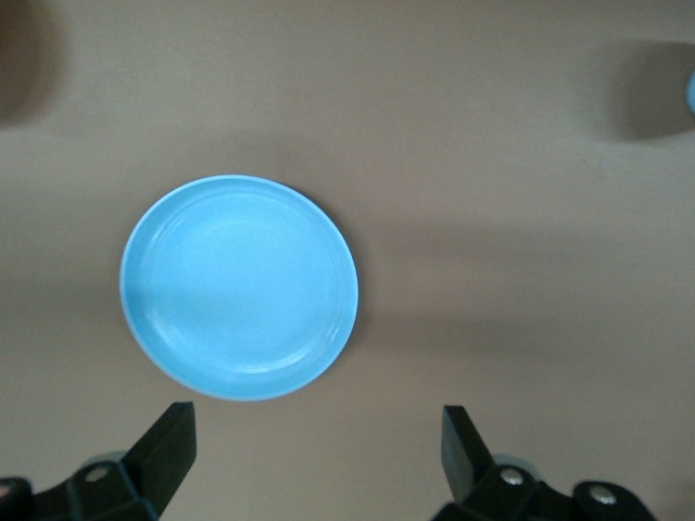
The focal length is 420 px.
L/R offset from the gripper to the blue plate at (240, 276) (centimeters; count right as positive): -8.3
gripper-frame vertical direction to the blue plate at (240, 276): up
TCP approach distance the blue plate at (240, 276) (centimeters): 20.8
